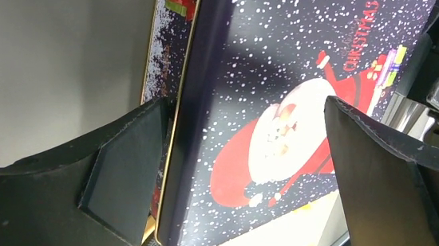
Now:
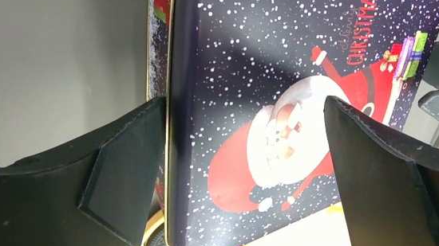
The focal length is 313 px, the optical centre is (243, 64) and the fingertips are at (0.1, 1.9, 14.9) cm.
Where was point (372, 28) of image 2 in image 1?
[367, 38]
